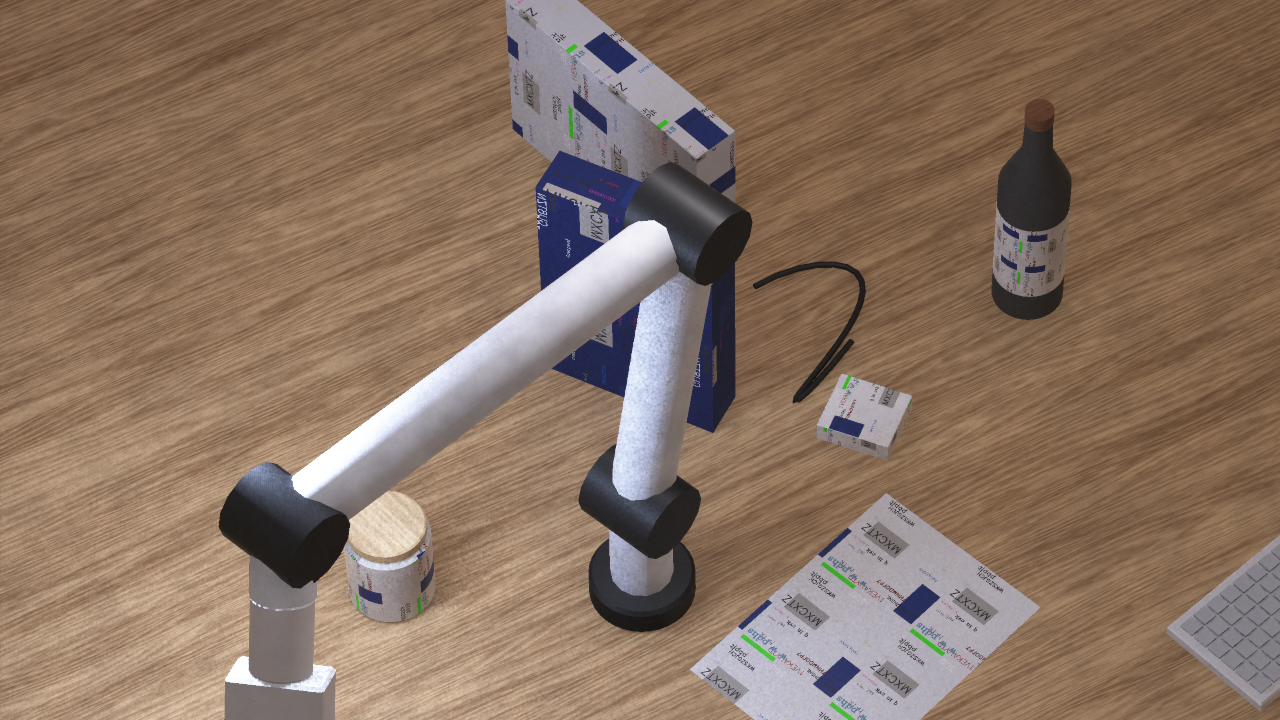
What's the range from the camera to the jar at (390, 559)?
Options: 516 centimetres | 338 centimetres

516 centimetres

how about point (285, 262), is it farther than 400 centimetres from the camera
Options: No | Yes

Yes

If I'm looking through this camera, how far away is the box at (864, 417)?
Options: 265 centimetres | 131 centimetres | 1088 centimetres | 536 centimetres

536 centimetres

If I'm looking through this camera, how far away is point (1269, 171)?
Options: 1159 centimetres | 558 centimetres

558 centimetres

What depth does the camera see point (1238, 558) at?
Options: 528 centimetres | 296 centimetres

528 centimetres

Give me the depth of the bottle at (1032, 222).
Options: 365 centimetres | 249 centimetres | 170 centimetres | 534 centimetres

534 centimetres

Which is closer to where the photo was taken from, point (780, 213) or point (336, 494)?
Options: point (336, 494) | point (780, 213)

point (336, 494)

